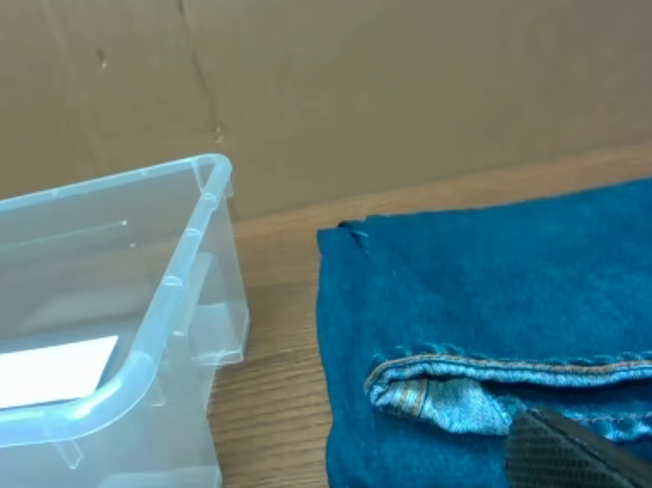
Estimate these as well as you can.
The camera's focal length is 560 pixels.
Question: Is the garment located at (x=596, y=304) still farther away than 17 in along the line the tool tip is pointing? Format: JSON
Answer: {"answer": false}

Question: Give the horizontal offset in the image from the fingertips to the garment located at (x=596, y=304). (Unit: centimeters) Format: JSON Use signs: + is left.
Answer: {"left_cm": -18.9}

